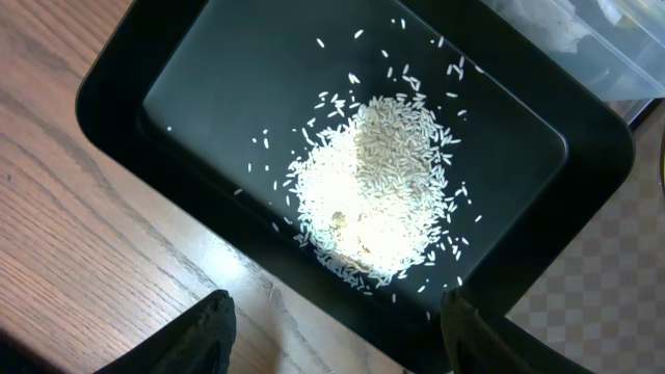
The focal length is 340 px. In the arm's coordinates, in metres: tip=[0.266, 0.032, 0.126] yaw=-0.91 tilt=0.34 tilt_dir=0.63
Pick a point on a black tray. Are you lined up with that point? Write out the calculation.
Black tray: pixel (543, 159)
Where the gripper would land: (331, 214)
Error right in the image ≈ 0.140 m
Error up in the image ≈ 0.039 m
Image right, in the arm's axes = (cos(yaw), sin(yaw)) = (cos(-0.91), sin(-0.91)) = (0.614, -0.790)
Image up, in the arm's axes = (-sin(yaw), cos(yaw)) = (0.790, 0.614)
Move = error right × image right + error up × image up = 0.140 × (0.614, -0.790) + 0.039 × (0.790, 0.614) = (0.117, -0.087) m
Target = tip + move = (0.266, 0.032) + (0.117, -0.087) = (0.383, -0.055) m
Distance to move = √(0.117² + (-0.087)²) = 0.146 m
Lined up (within 0.02 m)? 0.146 ≥ 0.02, so no
